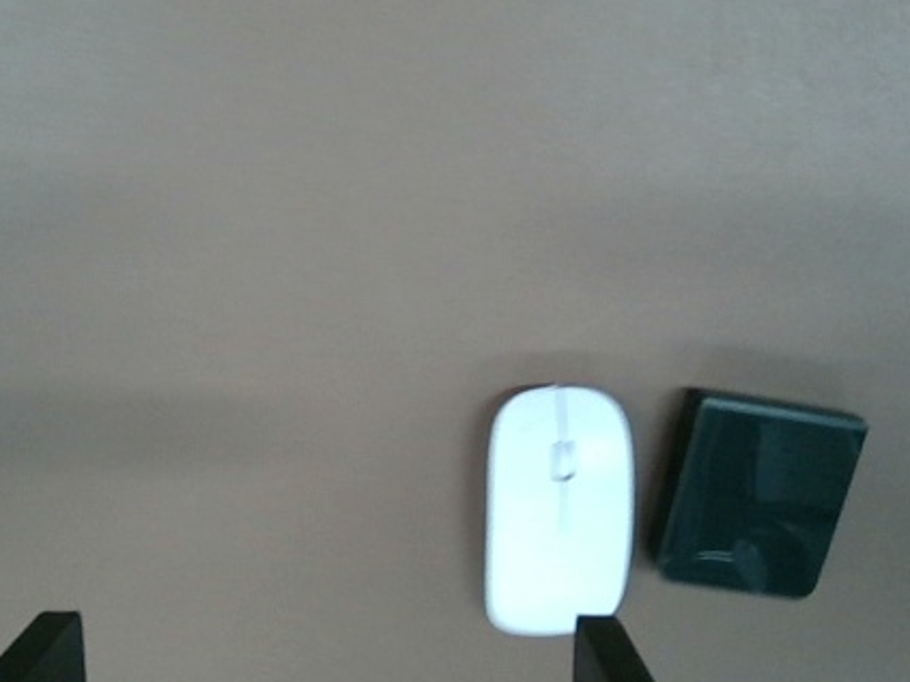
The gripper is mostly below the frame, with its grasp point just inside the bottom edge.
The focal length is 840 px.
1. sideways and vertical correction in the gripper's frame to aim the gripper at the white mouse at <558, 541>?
right 8.1 centimetres / down 3.1 centimetres
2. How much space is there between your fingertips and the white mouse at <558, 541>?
18.9 centimetres
